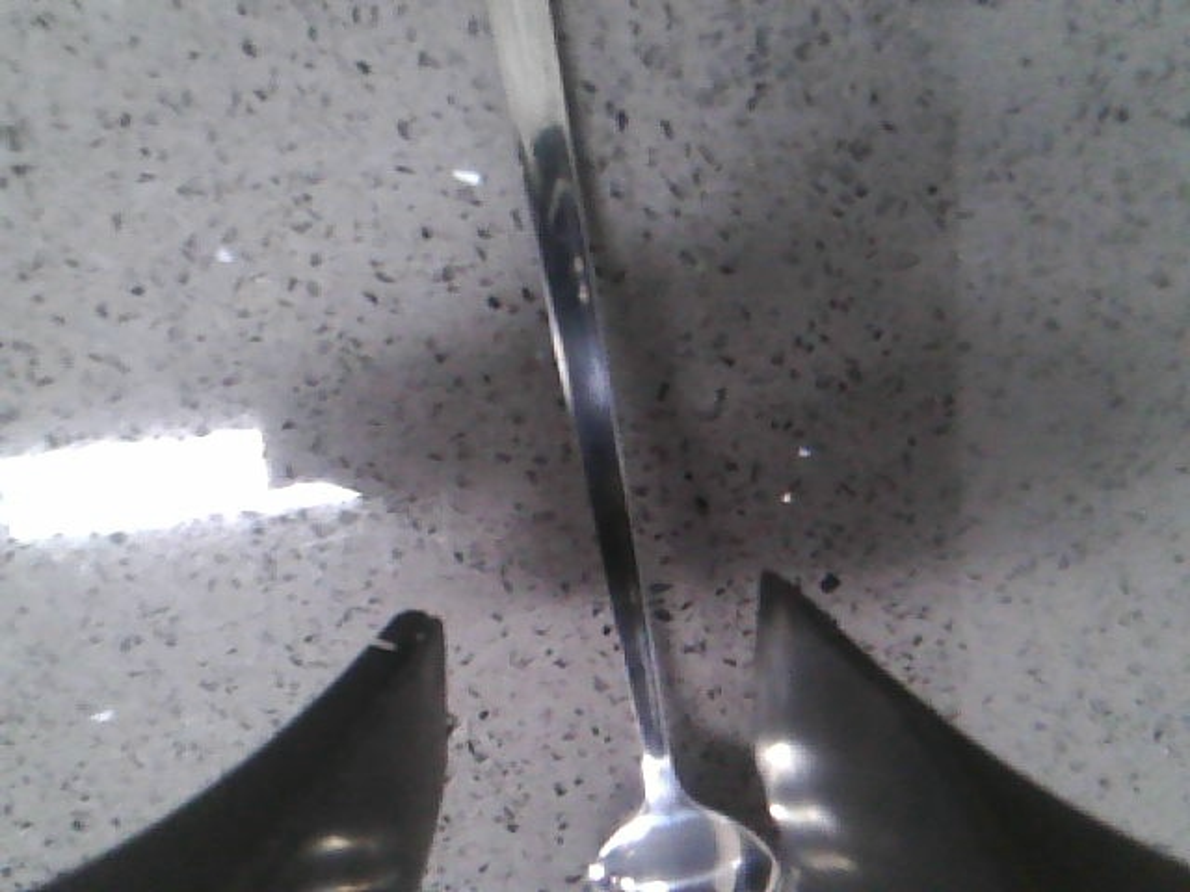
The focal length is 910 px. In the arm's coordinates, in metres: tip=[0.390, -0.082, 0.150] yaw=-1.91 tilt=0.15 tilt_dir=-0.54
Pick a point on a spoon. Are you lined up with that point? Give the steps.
Spoon: at (675, 846)
Spot straight below the gripper: (603, 567)
Error right in the picture ≈ 0.012 m
Error up in the picture ≈ -0.055 m
Picture right, in the arm's axes = (cos(yaw), sin(yaw)) = (cos(-1.91), sin(-1.91)) = (-0.333, -0.943)
Picture up, in the arm's axes = (-sin(yaw), cos(yaw)) = (0.943, -0.333)
Move = error right · picture right + error up · picture up = 0.012 · (-0.333, -0.943) + (-0.055) · (0.943, -0.333) = (-0.056, 0.007) m
Goal = tip + move = (0.390, -0.082) + (-0.056, 0.007) = (0.334, -0.075) m
Distance to move = √((-0.056)² + 0.007²) = 0.056 m
Lined up (within 0.02 m)? 0.056 ≥ 0.02, so no
